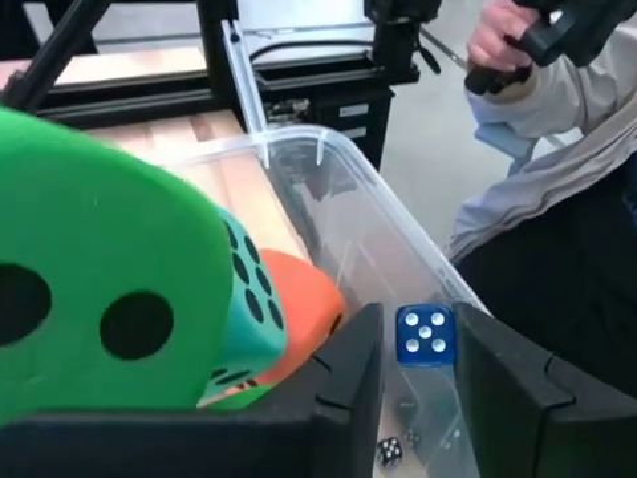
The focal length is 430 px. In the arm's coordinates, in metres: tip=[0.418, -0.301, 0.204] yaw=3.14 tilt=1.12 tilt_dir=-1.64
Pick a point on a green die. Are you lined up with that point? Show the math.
Green die: pixel (59, 252)
Spot straight below the gripper: (420, 318)
Offset right in the picture: about -0.082 m
Offset up in the picture: about 0.000 m
Picture right, in the arm's axes = (cos(yaw), sin(yaw)) = (cos(3.14), sin(3.14)) = (-1.000, 0.002)
Picture up, in the arm's axes = (-sin(yaw), cos(yaw)) = (-0.002, -1.000)
Move = offset right * picture right + offset up * picture up = -0.082 * (-1.000, 0.002) + 0.000 * (-0.002, -1.000) = (0.082, 0.000) m
New position = tip + move = (0.418, -0.301) + (0.082, 0.000) = (0.500, -0.301) m
Length of the move = sqrt(0.082^2 + 0.000^2) = 0.082 m
Lined up (within 0.02 m)? 0.082 >= 0.02, so no
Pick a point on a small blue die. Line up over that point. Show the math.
Small blue die: pixel (425, 335)
Spot straight below the gripper: (420, 318)
Offset right in the picture: about 0.001 m
Offset up in the picture: about -0.005 m
Picture right, in the arm's axes = (cos(yaw), sin(yaw)) = (cos(3.14), sin(3.14)) = (-1.000, 0.002)
Picture up, in the arm's axes = (-sin(yaw), cos(yaw)) = (-0.002, -1.000)
Move = offset right * picture right + offset up * picture up = 0.001 * (-1.000, 0.002) + (-0.005) * (-0.002, -1.000) = (-0.001, 0.005) m
New position = tip + move = (0.418, -0.301) + (-0.001, 0.005) = (0.417, -0.296) m
Length of the move = sqrt((-0.001)^2 + 0.005^2) = 0.005 m
Lined up already (within 0.02 m)? 0.005 < 0.02, so yes
